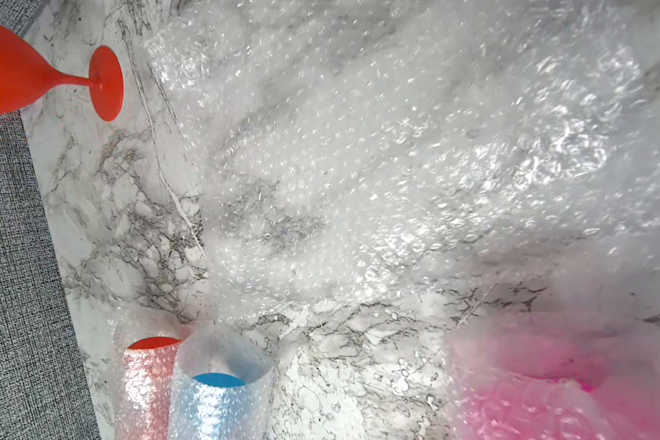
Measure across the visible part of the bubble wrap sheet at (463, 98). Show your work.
Real size ~ 32.4 cm
Edges: (186, 141), (639, 71)
Size in pixels = sqrt((639 - 186)**2 + (141 - 71)**2) = 458 px
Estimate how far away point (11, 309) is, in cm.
65.1
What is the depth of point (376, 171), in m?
0.26
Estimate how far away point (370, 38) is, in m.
0.24
